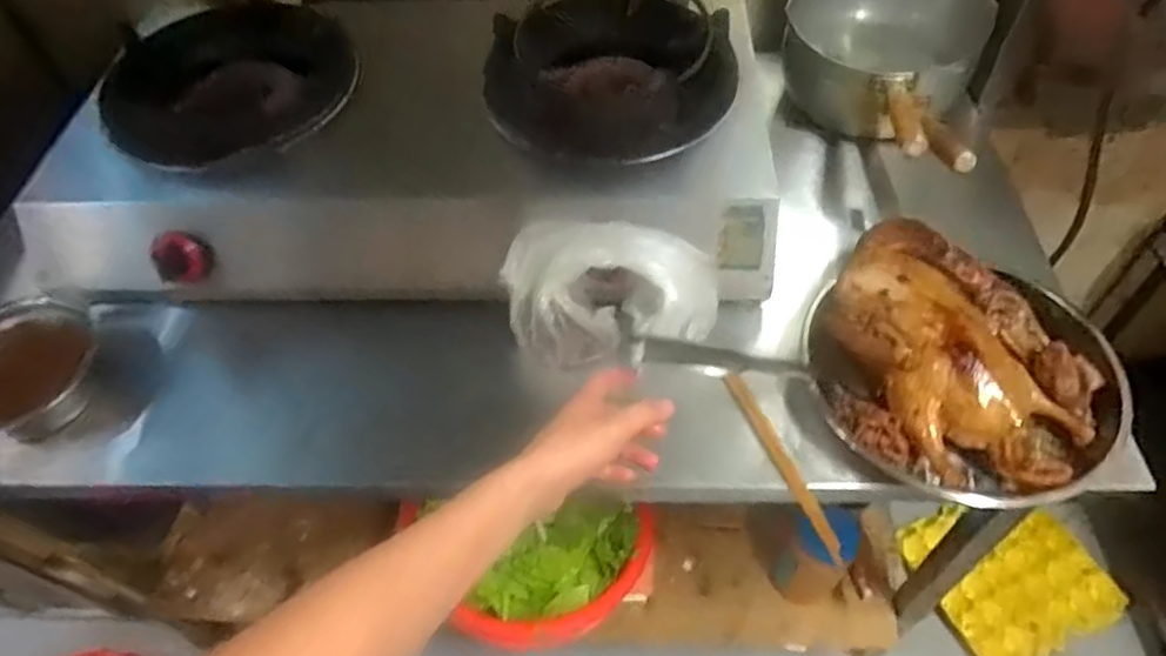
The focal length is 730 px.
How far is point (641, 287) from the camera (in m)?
0.66
